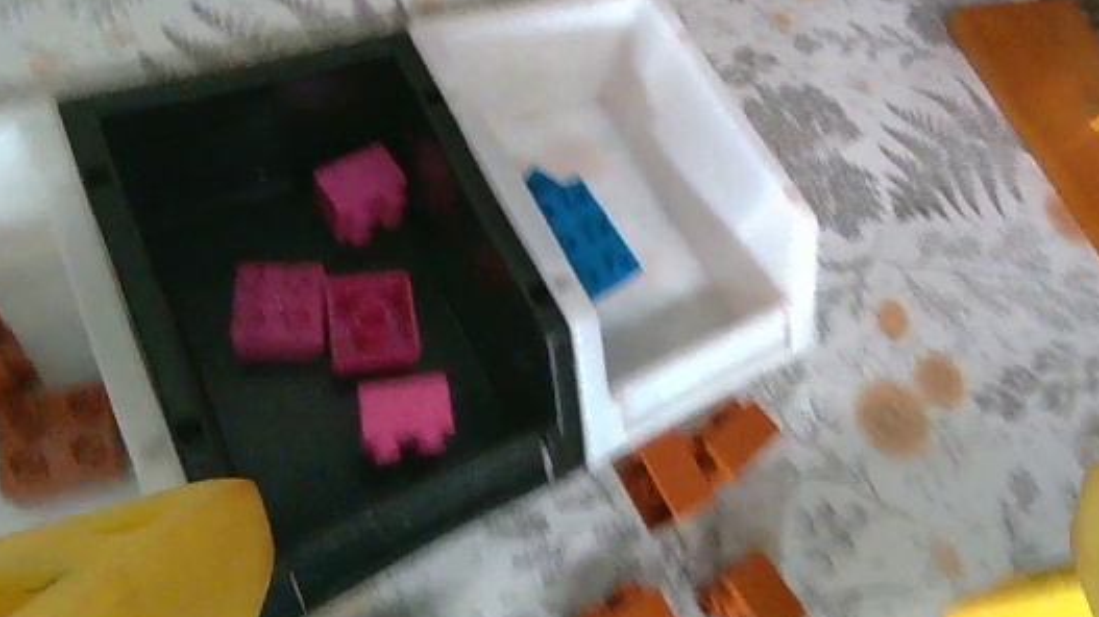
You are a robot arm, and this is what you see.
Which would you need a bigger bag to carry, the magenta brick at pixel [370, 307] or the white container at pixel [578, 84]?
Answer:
the white container
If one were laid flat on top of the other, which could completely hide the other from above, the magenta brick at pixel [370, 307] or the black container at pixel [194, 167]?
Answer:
the black container
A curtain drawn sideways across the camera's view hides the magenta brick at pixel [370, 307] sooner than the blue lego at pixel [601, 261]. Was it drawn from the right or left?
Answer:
left
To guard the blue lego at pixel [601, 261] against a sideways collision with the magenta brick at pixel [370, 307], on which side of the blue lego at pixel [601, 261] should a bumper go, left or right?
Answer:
left
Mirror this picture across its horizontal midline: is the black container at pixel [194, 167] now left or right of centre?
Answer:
left
